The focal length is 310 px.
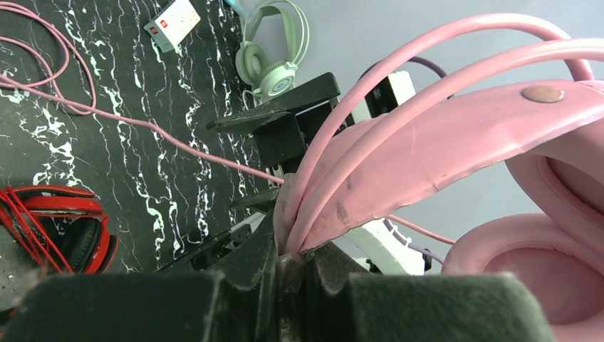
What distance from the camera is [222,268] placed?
7.5cm

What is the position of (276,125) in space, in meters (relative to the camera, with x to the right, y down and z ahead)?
(-0.019, -0.045, 0.282)

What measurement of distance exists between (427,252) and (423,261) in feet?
0.078

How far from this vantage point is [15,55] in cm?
39.3

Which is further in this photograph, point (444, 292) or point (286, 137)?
point (286, 137)

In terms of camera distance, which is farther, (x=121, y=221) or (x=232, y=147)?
(x=232, y=147)

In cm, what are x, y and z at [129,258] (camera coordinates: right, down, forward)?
(-28.3, 14.2, 51.6)

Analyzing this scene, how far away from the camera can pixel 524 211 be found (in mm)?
679

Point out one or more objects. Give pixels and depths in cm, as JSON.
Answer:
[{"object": "pink headphones", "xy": [456, 135], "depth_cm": 9.5}]

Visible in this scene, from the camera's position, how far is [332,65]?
2.572 feet

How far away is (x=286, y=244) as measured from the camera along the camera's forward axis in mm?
99

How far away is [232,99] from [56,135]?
40.9 centimetres

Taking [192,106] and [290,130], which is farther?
[192,106]

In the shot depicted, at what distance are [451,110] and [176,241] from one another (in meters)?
0.599

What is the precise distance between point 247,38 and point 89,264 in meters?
0.644

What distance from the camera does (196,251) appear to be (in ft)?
2.103

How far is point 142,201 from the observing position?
1.778 ft

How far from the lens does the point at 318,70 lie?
0.802m
